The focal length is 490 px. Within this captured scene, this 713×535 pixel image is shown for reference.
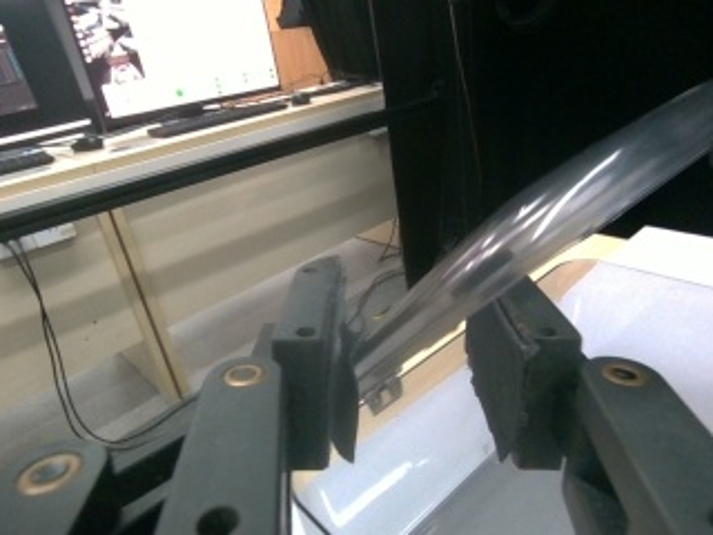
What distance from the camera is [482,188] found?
1.44m

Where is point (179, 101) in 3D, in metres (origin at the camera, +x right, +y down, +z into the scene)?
(-0.560, -0.526, 1.530)

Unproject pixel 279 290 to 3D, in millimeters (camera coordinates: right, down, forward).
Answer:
(-316, 96, 1998)

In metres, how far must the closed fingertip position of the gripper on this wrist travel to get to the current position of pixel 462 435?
0.23

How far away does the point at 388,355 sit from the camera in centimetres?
9.0

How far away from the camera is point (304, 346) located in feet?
0.24

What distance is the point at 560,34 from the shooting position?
1.21m

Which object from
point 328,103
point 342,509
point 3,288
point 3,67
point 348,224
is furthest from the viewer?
point 348,224

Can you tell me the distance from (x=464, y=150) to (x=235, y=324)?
1.03m

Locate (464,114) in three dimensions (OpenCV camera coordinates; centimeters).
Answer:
(29.9, -42.1, 133.2)

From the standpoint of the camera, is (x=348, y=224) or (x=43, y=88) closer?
(x=43, y=88)

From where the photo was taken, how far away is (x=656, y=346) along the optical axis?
1.180ft

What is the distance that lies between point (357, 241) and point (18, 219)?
64.92 inches

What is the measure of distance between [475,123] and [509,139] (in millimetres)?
147

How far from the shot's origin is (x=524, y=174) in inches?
56.86

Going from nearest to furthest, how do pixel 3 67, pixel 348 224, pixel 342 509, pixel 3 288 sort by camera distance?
pixel 342 509 → pixel 3 288 → pixel 3 67 → pixel 348 224

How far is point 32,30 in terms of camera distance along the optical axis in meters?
1.27

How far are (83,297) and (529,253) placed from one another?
133.8 cm

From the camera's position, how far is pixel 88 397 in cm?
151.0

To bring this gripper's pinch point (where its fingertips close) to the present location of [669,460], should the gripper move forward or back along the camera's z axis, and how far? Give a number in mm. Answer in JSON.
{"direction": "back", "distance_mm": 62}

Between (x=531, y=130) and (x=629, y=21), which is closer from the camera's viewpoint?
(x=629, y=21)

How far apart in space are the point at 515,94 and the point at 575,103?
0.631 feet

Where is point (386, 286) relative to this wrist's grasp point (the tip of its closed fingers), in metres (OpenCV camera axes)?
(0.111, 0.068, 1.838)

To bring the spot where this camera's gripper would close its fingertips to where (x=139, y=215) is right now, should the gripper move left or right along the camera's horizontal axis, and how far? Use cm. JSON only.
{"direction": "left", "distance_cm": 57.8}

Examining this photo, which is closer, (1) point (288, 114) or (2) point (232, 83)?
(1) point (288, 114)

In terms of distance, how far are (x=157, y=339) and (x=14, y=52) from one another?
0.84 m

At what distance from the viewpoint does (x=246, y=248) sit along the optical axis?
4.954 ft
